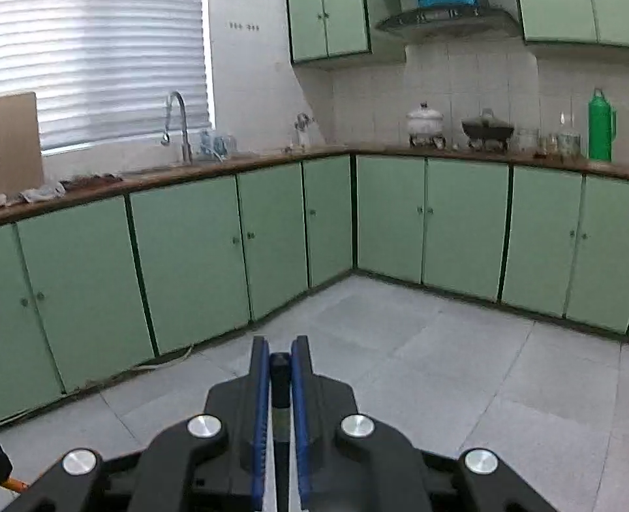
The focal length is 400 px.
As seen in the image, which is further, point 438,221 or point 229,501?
point 438,221

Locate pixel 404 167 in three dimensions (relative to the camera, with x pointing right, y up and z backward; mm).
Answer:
(487, 472, -2082)

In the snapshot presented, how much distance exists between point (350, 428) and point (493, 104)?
2477 millimetres

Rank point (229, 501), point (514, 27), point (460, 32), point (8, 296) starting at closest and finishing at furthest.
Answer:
1. point (229, 501)
2. point (8, 296)
3. point (514, 27)
4. point (460, 32)

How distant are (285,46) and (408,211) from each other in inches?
54.48

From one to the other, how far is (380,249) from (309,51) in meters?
1.352

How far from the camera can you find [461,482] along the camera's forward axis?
7.4 cm

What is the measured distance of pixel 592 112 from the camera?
135.9 centimetres

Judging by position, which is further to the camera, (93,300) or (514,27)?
(514,27)

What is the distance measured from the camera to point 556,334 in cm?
165.2

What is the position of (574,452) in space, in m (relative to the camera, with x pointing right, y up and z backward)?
(0.850, -0.624, -0.968)

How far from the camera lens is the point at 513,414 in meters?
1.205

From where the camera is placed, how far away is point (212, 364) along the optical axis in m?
1.600

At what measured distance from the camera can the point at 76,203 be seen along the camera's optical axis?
1.186 m

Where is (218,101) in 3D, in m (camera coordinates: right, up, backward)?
(-0.542, 0.896, -2.151)

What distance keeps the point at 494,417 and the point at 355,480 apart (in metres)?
1.384

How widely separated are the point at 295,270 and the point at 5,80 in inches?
68.27

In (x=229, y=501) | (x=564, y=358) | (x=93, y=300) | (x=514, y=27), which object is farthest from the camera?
(x=514, y=27)

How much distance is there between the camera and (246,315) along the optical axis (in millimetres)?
1847

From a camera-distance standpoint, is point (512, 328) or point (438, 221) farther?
point (438, 221)

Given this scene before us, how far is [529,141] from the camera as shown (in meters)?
1.677

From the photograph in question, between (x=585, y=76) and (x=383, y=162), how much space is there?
4.329ft

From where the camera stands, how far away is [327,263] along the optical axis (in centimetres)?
228.1
